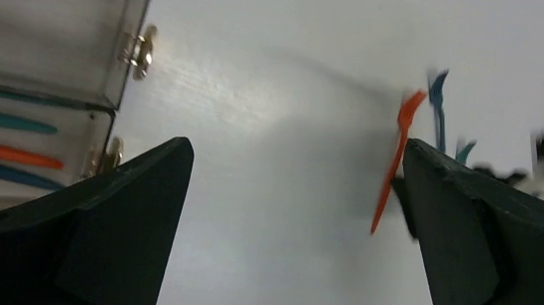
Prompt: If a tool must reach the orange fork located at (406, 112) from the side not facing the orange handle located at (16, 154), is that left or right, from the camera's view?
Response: right

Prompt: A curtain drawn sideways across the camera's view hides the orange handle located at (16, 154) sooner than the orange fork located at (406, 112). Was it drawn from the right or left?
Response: left

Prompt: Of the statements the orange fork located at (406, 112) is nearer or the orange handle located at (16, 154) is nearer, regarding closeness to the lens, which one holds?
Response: the orange handle is nearer

